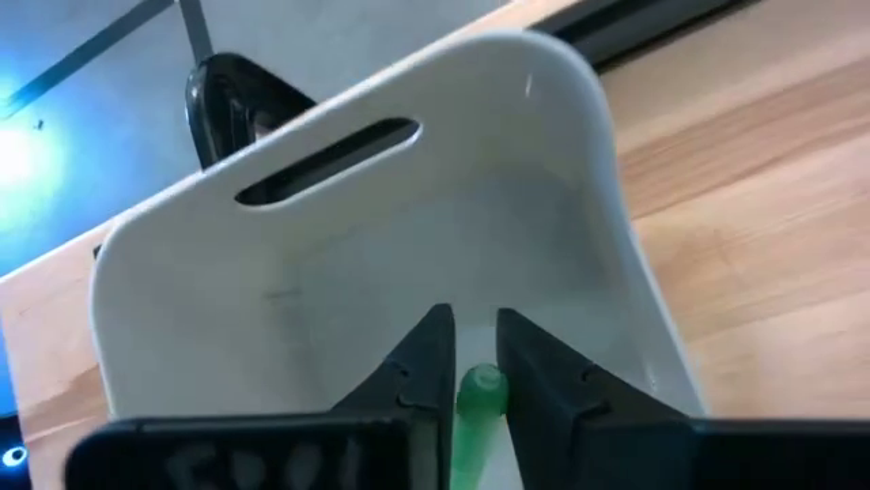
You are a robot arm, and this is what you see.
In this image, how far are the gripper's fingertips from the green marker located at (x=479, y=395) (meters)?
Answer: 0.019 meters.
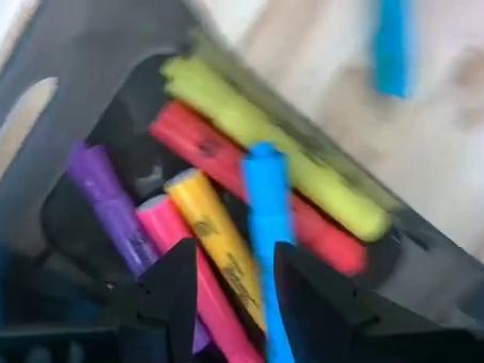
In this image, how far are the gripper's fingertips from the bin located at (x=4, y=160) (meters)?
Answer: 0.128 meters.
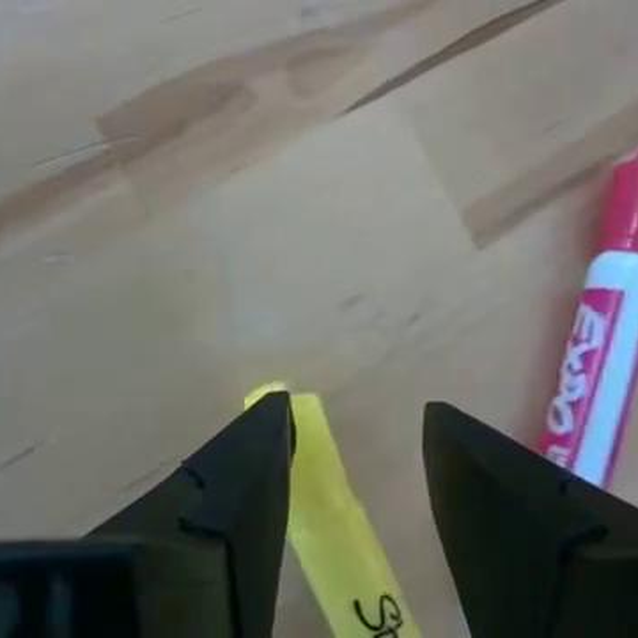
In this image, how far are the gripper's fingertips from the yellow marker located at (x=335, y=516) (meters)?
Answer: 0.020 meters.
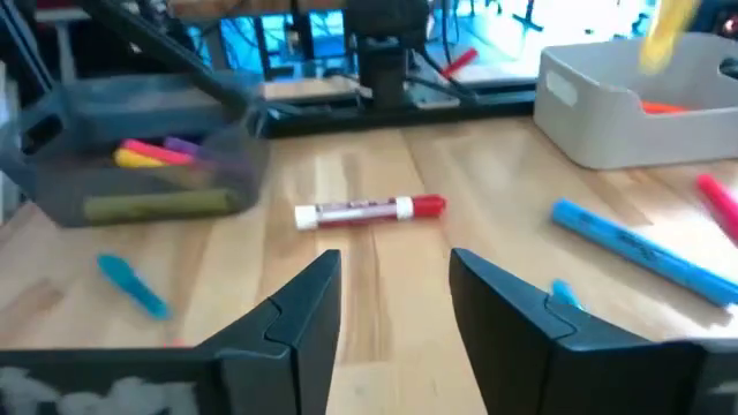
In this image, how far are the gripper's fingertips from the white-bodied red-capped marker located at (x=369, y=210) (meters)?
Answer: 0.189 meters.
